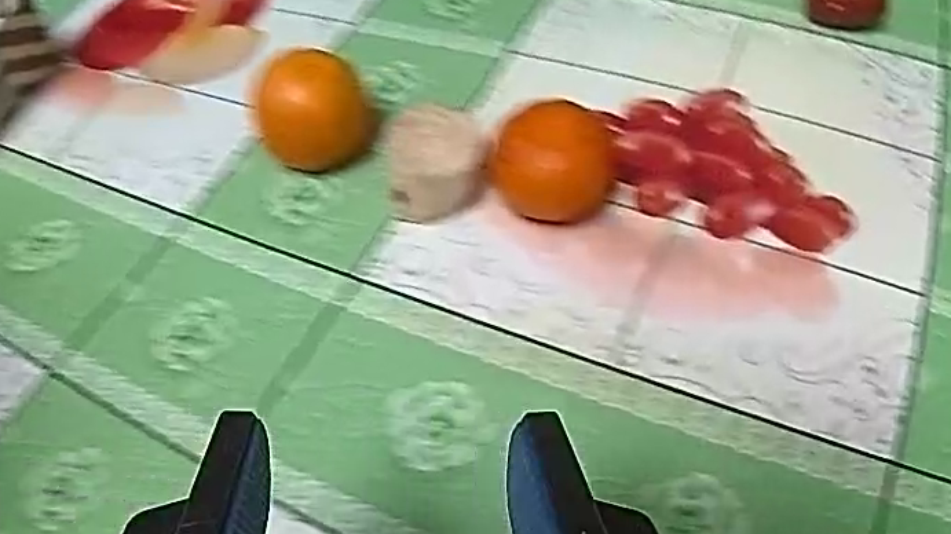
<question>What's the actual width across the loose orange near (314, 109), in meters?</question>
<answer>Somewhere near 0.033m.</answer>
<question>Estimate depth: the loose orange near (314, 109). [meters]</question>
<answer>The camera is 0.227m from the loose orange near (314, 109).</answer>
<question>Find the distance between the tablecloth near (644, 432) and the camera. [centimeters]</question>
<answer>17.0cm or so.</answer>
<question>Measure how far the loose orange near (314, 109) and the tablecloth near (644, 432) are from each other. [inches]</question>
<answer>About 4.7in.</answer>
